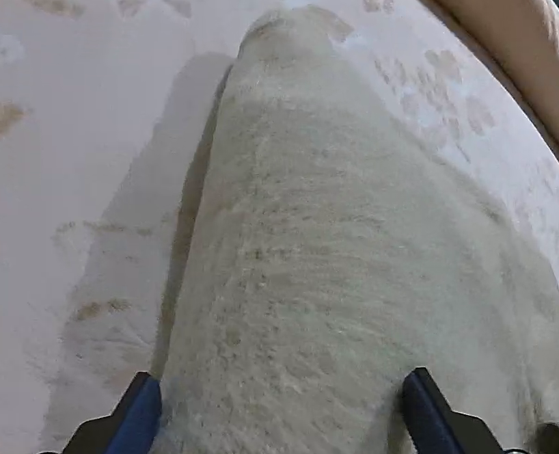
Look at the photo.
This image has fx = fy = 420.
<question>Can you tell how far the spot at <349, 402> is from the camera? (in cm) Just the number.</question>
<answer>11.0</answer>
<question>From the camera's viewpoint, is the spot at <498, 169> closer in than the spot at <278, 424>? Reply YES or NO.</question>
<answer>NO</answer>
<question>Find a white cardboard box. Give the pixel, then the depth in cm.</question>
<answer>Not visible</answer>
